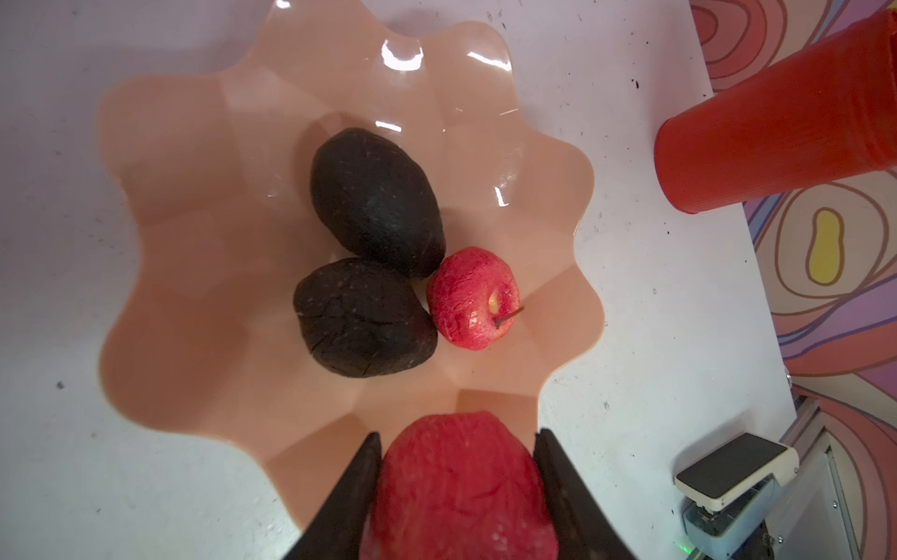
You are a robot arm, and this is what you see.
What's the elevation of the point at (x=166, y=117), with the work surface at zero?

~6.0cm

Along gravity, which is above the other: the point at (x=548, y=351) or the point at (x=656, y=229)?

the point at (x=548, y=351)

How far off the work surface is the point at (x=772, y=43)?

~3.9cm

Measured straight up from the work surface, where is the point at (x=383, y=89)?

~3.5cm

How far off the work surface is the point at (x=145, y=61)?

~0.0cm

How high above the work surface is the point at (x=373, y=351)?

~6.3cm

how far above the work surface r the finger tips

~12.7cm

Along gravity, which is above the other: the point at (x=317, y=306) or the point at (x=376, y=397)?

the point at (x=317, y=306)

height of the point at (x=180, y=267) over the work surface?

~4.6cm

